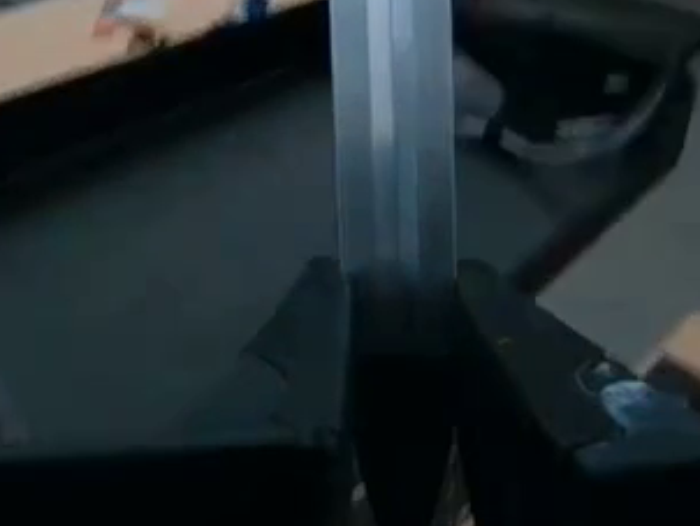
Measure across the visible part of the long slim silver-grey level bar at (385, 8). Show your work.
Actual span ≈ 1.5 cm
Opposite edges: (329, 10), (449, 7)
Apparent span = sqrt((449 - 329)^2 + (10 - 7)^2) = 120 px
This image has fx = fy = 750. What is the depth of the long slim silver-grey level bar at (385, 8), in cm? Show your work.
Distance from the camera = focal length * actual span / apparent span = 750 * 1.5 / 120 = 9.4 cm
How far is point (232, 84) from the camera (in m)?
0.422
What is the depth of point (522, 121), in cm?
36.1
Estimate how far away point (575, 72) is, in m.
0.367
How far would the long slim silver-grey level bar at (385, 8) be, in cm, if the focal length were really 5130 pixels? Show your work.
Distance from the camera = focal length * actual span / apparent span = 5130 * 1.5 / 120 = 64.1 cm
